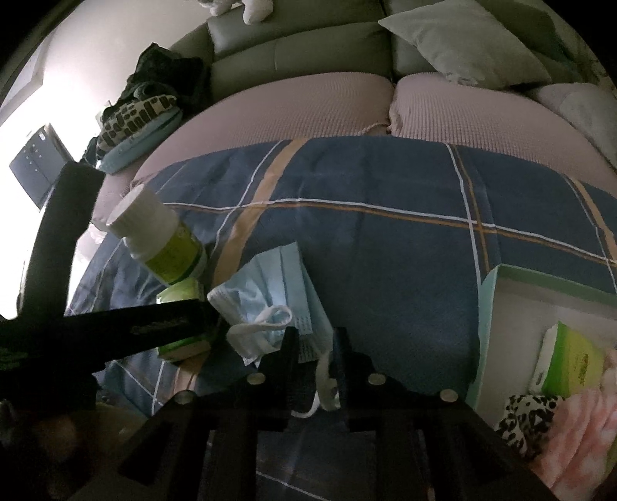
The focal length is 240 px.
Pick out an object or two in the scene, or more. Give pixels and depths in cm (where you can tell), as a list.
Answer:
- pack (182, 292): 17.5 cm
- pale green box (540, 308)

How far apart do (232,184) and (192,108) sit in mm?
854

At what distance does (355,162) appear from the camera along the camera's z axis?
234 millimetres

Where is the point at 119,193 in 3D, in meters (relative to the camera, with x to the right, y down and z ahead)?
(-0.716, -0.290, 0.624)

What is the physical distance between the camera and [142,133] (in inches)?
23.19

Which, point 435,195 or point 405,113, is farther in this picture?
point 405,113

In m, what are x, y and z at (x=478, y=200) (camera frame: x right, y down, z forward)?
(0.153, -0.066, 0.173)

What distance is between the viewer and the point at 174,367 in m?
0.162

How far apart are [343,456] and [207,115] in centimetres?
79.2

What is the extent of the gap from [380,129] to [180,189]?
343mm

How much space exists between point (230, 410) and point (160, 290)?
0.203 m

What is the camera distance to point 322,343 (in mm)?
139

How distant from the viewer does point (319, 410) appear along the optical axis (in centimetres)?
12.4

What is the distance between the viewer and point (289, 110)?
40.4 cm

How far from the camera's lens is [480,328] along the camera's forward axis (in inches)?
4.49

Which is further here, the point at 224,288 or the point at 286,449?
the point at 224,288

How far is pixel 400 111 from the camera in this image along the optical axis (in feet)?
1.164

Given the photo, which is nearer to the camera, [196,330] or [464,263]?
[196,330]
